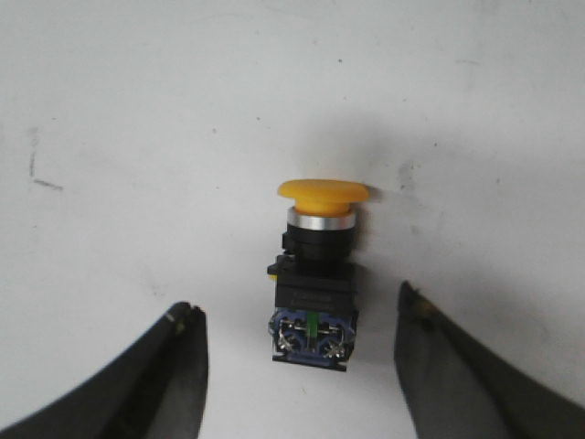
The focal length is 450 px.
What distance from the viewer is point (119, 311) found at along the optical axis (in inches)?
9.14

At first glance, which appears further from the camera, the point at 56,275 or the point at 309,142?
the point at 56,275

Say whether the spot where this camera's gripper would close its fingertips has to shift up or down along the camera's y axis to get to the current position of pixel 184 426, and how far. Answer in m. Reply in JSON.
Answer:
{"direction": "down", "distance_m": 0.019}

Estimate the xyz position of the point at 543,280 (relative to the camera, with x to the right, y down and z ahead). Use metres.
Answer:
(0.109, 0.031, 0.195)

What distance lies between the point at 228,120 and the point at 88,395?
0.510ft

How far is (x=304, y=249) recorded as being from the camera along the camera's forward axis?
184mm

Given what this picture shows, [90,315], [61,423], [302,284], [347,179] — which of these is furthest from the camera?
[90,315]

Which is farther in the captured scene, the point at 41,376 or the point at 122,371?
the point at 41,376

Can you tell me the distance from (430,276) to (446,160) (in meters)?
0.05

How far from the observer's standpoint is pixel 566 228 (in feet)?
0.63

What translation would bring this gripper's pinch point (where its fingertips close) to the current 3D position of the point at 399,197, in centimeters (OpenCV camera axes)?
(4.6, -3.7, 8.6)

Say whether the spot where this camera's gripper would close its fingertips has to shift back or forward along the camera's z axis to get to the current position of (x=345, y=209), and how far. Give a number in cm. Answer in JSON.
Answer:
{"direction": "forward", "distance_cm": 6.8}

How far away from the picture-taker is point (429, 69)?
0.19 metres

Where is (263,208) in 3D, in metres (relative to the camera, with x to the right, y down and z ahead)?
(-0.012, 0.000, 0.213)

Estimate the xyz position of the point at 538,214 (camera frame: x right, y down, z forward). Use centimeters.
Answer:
(10.6, 0.2, 19.3)

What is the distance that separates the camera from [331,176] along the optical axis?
20.7 cm

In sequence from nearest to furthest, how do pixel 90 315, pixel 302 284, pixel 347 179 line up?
1. pixel 302 284
2. pixel 347 179
3. pixel 90 315

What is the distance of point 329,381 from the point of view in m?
0.22

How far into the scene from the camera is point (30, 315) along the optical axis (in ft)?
0.79

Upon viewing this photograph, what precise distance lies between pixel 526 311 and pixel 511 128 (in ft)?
0.26

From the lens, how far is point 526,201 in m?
0.19

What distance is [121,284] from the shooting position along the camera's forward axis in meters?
0.23

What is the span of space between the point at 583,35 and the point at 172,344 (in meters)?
0.19

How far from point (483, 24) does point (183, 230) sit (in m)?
0.16

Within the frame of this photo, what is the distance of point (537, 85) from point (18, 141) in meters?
0.24

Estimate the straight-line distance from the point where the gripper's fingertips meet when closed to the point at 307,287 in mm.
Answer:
69
